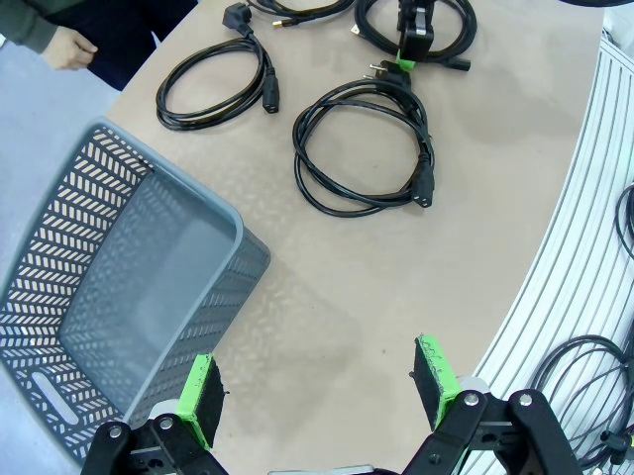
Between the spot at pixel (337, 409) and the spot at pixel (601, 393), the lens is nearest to the spot at pixel (337, 409).
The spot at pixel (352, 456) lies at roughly 34 cm from the camera.
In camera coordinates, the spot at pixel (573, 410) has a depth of 43 cm.
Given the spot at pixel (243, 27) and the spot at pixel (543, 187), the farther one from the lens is the spot at pixel (243, 27).
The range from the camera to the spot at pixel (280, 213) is 39 cm.
